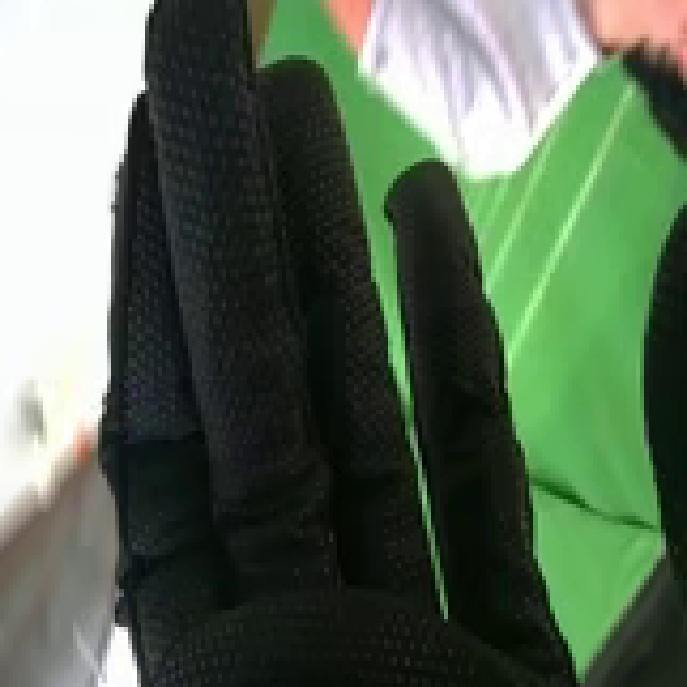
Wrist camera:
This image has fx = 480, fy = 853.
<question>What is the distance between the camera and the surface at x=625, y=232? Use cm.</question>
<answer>Approx. 114.8 cm.</answer>
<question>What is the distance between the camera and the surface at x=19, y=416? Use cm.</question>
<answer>Approx. 25.7 cm.</answer>
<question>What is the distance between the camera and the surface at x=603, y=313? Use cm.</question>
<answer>Approx. 117.9 cm.</answer>
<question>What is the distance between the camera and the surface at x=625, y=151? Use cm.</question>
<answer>Approx. 112.4 cm.</answer>
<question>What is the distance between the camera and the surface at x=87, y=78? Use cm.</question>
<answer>Approx. 21.4 cm.</answer>
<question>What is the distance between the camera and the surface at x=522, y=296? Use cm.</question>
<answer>Approx. 121.3 cm.</answer>
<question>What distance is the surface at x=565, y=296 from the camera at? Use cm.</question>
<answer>Approx. 119.5 cm.</answer>
